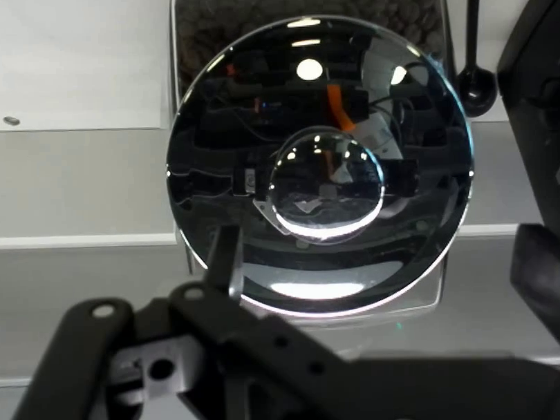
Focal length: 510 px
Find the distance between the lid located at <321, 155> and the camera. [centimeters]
20
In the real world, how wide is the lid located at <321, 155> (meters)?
0.12
